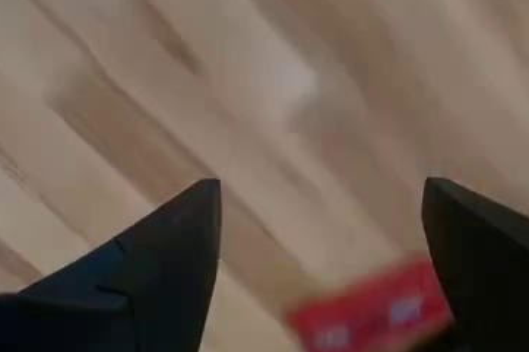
To touch the stray red packet, the robot must shift its gripper 0.05 m right, 0.20 m down and 0.18 m forward.
